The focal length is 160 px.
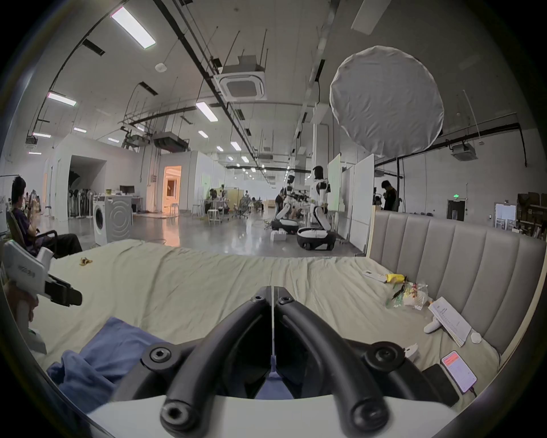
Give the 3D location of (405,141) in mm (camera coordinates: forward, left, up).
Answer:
(794, -917, 541)

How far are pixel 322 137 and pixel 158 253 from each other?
21.391ft

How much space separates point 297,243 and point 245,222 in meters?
2.793

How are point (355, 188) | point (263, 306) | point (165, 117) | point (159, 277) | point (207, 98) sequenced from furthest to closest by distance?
point (165, 117) > point (207, 98) > point (355, 188) > point (159, 277) > point (263, 306)

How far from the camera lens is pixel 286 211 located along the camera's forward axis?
415.8 centimetres

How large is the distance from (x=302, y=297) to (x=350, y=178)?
3.514 metres

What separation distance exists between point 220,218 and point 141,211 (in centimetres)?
403.0

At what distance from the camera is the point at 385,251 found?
829 mm

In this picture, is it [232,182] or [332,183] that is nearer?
[332,183]

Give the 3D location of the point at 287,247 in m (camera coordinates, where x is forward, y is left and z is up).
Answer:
(3.043, -0.264, -0.529)

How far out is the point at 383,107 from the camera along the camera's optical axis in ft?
2.410

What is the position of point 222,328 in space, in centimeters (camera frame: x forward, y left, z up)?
(6.2, 2.4, -5.1)

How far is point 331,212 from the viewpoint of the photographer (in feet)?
13.537

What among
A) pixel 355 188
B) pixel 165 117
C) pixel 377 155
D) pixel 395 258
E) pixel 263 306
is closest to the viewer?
pixel 263 306

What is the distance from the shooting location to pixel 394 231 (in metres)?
0.763

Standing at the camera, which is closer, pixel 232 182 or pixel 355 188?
pixel 355 188

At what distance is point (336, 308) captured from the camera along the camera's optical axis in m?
0.484

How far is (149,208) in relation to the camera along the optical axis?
5.951 meters

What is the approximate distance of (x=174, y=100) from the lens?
4.151 meters

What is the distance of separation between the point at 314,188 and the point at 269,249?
136.5cm

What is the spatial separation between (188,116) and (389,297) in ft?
27.128

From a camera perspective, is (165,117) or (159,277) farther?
(165,117)

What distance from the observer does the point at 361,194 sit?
2756mm
